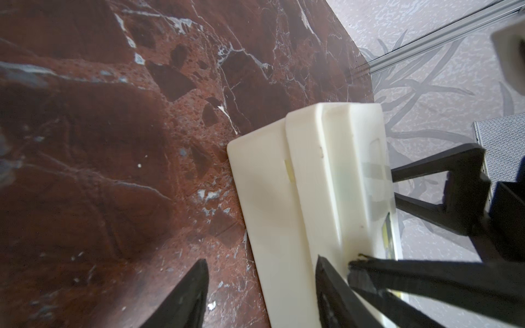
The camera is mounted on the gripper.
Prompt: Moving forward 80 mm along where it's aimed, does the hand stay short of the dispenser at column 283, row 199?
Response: no

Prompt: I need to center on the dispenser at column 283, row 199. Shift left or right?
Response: right

